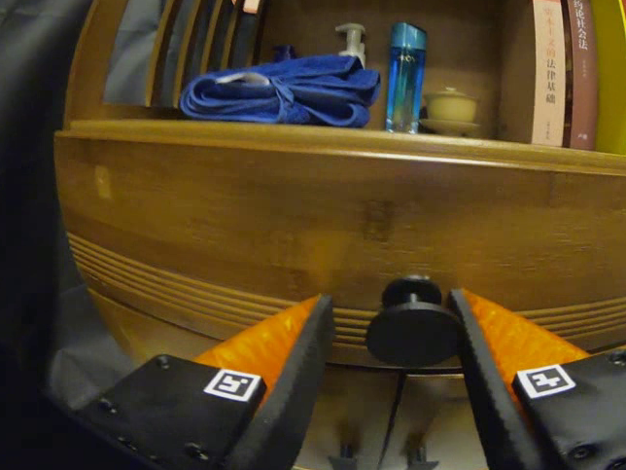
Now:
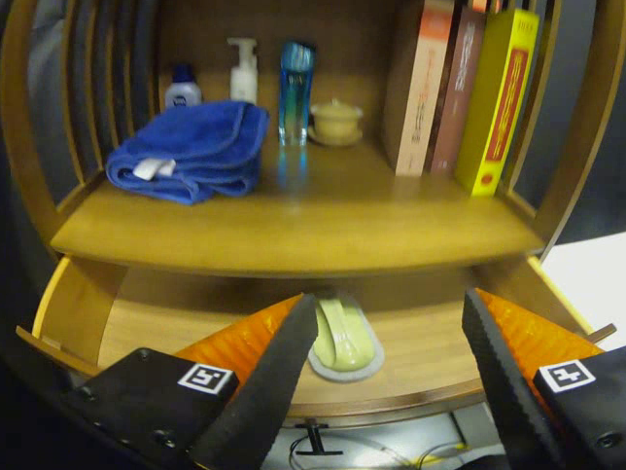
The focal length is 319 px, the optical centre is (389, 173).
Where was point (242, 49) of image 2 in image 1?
[350, 35]
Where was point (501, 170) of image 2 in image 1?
out of view
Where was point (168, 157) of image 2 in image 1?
[260, 76]
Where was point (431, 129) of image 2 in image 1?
[564, 93]
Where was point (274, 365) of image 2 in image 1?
on the gripper
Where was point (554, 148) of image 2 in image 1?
out of view
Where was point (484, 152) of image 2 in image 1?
out of view
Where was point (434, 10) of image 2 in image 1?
out of view
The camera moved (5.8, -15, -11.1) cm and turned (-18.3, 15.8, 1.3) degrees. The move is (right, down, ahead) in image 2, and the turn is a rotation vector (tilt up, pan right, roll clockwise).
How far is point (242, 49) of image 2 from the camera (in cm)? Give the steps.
In image 1: (350, 35)
Lens distortion: too large to triangulate
Depth by eye ≈ 43.1 cm
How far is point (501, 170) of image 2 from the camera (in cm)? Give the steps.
In image 1: out of view, so can't triangulate
Depth by eye ≈ 40.9 cm
